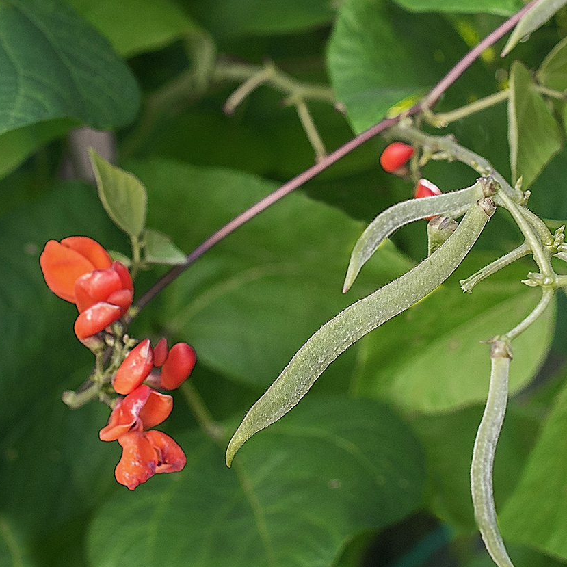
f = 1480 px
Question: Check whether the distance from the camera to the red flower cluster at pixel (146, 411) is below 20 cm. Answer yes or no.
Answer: no

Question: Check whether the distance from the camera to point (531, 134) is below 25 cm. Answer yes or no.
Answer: no

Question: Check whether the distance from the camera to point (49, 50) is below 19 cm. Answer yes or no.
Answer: no

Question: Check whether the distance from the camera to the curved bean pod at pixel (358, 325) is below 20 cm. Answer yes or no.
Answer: no

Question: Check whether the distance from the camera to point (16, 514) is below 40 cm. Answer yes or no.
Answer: no

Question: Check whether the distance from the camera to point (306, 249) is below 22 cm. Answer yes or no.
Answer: no

